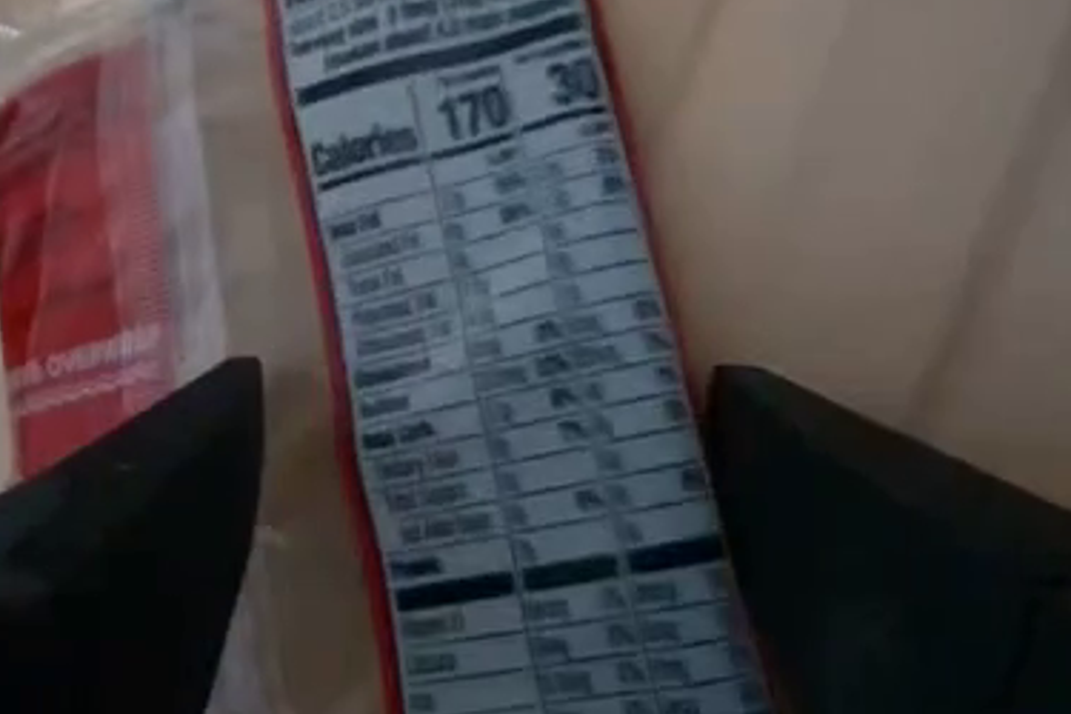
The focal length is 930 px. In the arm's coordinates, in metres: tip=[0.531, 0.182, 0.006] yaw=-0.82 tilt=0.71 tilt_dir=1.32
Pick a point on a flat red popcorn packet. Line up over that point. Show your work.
Flat red popcorn packet: at (466, 329)
Where the gripper would land: (500, 409)
Offset right in the image ≈ -0.003 m
Offset up in the image ≈ 0.010 m
Image right, in the arm's axes = (cos(yaw), sin(yaw)) = (cos(-0.82), sin(-0.82)) = (0.682, -0.731)
Image up, in the arm's axes = (-sin(yaw), cos(yaw)) = (0.731, 0.682)
Move = offset right * image right + offset up * image up = -0.003 * (0.682, -0.731) + 0.010 * (0.731, 0.682) = (0.005, 0.009) m
New position = tip + move = (0.531, 0.182) + (0.005, 0.009) = (0.536, 0.191) m
Distance to move = sqrt(0.005^2 + 0.009^2) = 0.010 m
Lined up to begin with (within 0.02 m)? 0.010 < 0.02, so yes
